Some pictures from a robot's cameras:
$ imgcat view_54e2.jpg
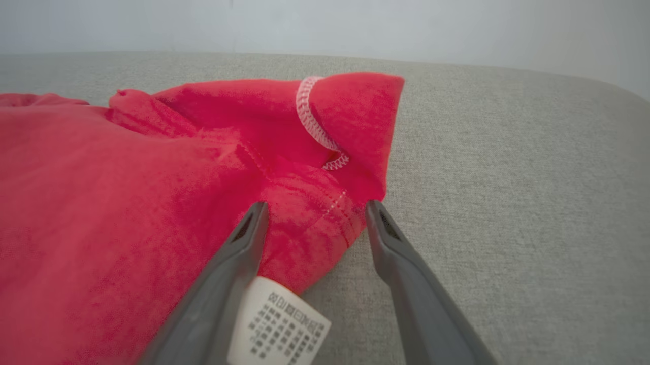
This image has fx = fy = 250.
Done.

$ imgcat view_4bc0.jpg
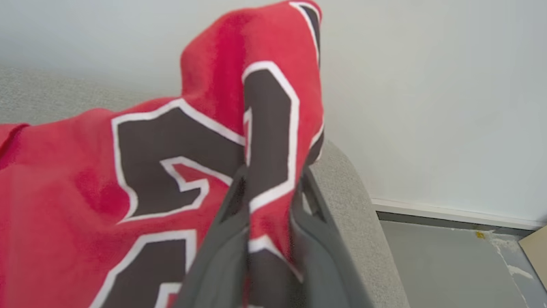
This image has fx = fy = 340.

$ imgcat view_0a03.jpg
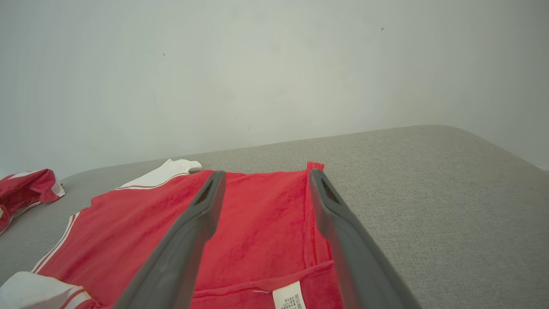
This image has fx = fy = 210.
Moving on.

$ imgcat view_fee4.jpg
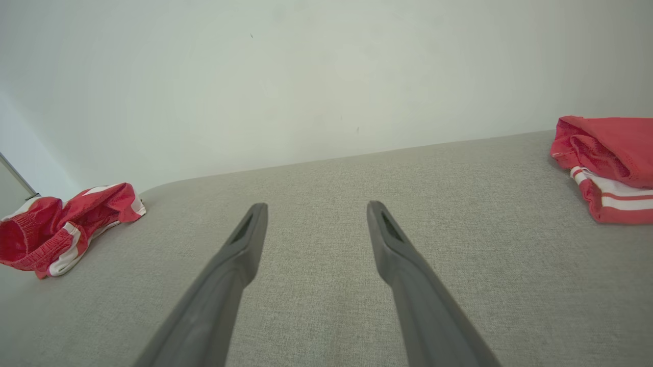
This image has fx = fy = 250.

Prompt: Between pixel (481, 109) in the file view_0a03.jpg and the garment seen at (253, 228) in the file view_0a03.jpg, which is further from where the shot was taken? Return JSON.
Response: {"value": "pixel (481, 109) in the file view_0a03.jpg"}

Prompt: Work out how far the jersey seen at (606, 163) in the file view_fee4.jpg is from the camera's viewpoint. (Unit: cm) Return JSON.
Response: {"value_cm": 22.6}

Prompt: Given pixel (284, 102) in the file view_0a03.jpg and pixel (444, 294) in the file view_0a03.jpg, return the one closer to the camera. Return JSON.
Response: {"value": "pixel (444, 294) in the file view_0a03.jpg"}

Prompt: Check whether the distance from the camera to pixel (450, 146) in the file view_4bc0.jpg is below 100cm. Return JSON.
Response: {"value": true}

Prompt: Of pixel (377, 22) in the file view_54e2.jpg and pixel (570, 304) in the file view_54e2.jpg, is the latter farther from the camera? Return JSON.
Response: {"value": false}

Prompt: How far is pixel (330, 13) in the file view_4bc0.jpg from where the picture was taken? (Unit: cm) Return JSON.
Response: {"value_cm": 37.6}

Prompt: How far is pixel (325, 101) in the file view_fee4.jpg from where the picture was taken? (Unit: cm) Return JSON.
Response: {"value_cm": 56.7}

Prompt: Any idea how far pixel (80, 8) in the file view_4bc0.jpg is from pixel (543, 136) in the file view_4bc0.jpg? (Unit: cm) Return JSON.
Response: {"value_cm": 72.5}

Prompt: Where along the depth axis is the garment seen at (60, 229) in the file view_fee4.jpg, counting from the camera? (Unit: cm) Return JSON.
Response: {"value_cm": 36.7}

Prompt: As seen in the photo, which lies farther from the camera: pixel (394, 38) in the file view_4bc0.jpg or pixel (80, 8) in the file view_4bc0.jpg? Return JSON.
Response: {"value": "pixel (394, 38) in the file view_4bc0.jpg"}

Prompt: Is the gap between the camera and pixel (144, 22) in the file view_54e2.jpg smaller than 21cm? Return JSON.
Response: {"value": false}

